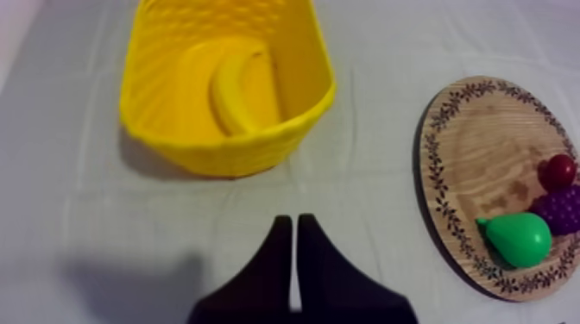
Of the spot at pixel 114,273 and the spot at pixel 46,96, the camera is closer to the spot at pixel 114,273.
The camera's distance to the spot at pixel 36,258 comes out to 30.8 centimeters.
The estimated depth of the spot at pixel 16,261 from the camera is 30.2 centimeters.
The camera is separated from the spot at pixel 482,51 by 49.6 centimeters.
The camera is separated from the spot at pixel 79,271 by 30.9 centimeters.
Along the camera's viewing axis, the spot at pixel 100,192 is 35.0 centimeters out.
